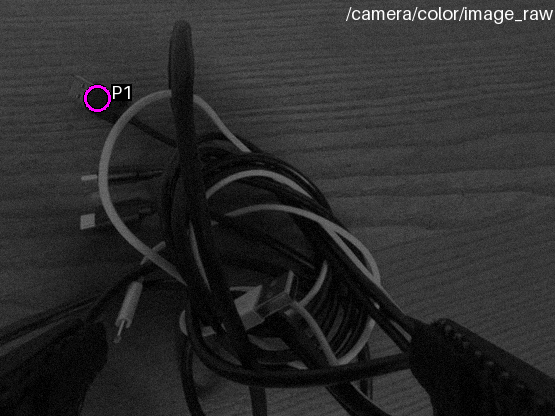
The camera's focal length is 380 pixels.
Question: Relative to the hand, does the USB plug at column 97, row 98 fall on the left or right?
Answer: Left

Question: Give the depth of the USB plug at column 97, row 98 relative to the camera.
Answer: 18.6 centimeters

